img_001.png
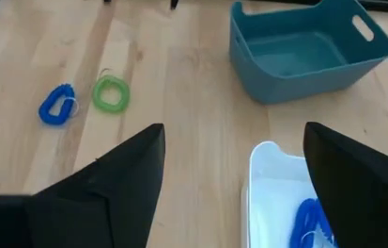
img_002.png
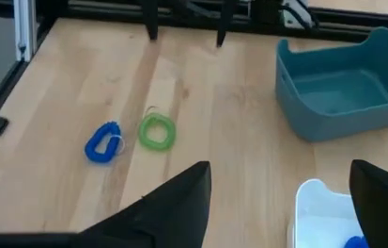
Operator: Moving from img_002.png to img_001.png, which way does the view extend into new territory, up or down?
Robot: Down
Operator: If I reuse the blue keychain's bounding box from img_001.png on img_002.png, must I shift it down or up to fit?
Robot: Down
